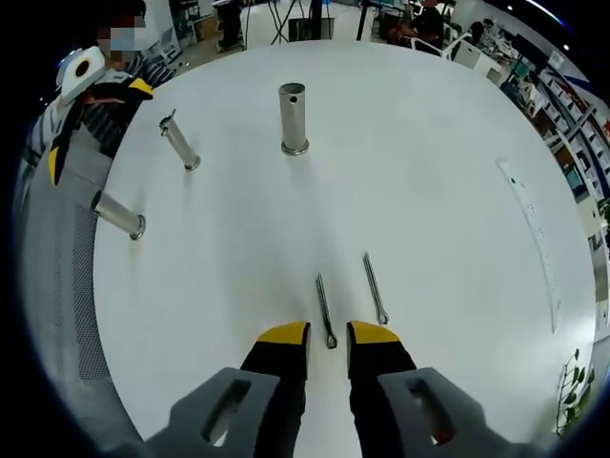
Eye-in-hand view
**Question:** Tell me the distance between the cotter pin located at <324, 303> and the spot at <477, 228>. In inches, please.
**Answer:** Roughly 6.6 inches in a straight line.

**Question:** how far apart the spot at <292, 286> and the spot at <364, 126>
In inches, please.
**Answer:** Close to 7.1 inches.

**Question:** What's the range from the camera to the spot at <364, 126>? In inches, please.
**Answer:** Roughly 7.7 inches.

